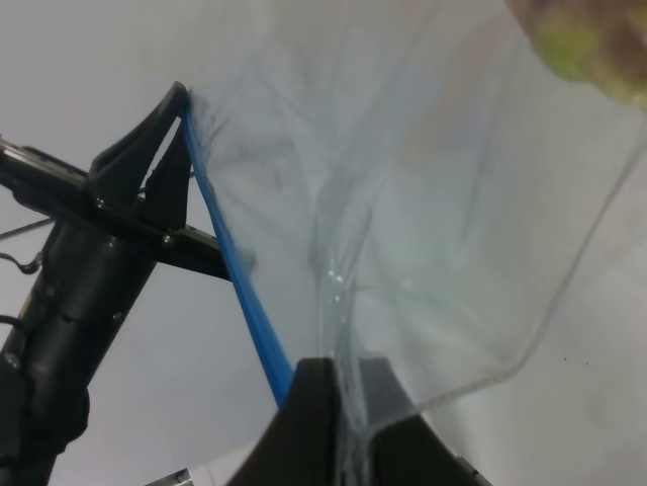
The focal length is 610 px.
1. Judging from the image, how far is the surface at (195, 335) from the surface at (480, 443)? Use a full sentence.
The estimated distance from the surface at (480, 443) to the surface at (195, 335) is 23.8cm.
2. How far away does the surface at (220, 356) sit from the point where this was shot? Use a full sentence.
From the viewpoint of this photo, the surface at (220, 356) is 50.9cm away.
3. Compute the depth of the surface at (76, 102) in camera coordinates. Use a full sentence.
The camera sees the surface at (76, 102) at a depth of 46.0cm.
4. Checking: how far is the surface at (188, 341) from the surface at (76, 102)? Use a full sentence.
Taking depth into account, the surface at (188, 341) and the surface at (76, 102) are 20.4cm apart.
5. Estimate the distance between the camera and the surface at (191, 348). Tell me briefly.
The surface at (191, 348) sits 51.1cm from the camera.
6. Roughly how far is the surface at (203, 308) from the surface at (191, 348) in the actual scene? Use a full sentence.
As the crow flies, the surface at (203, 308) to the surface at (191, 348) is 3.8cm.
